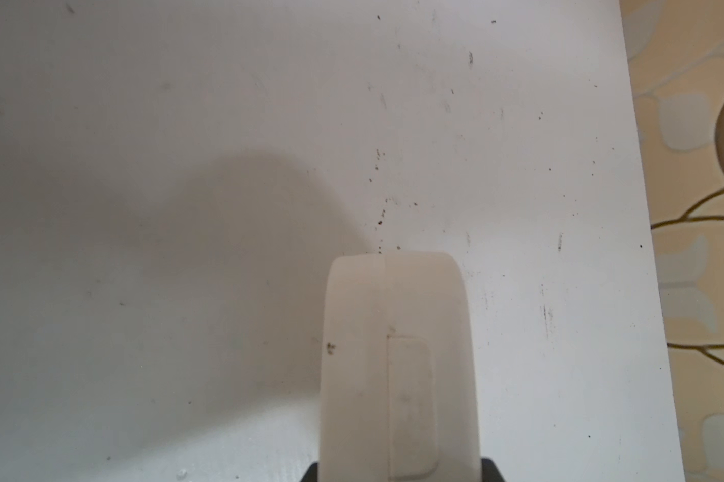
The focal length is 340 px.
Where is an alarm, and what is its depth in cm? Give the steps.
Location: (401, 414)
Endpoints: (320, 422), (477, 420)
Span in pixels = sqrt((477 - 320)^2 + (422 - 420)^2) = 157 px
Physical span: about 3.7 cm
Distance = focal length * physical span / span in pixels = 340 * 3.7 / 157 = 8.0 cm
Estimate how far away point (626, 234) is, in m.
0.38
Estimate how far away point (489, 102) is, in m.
0.26
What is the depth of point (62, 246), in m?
0.12
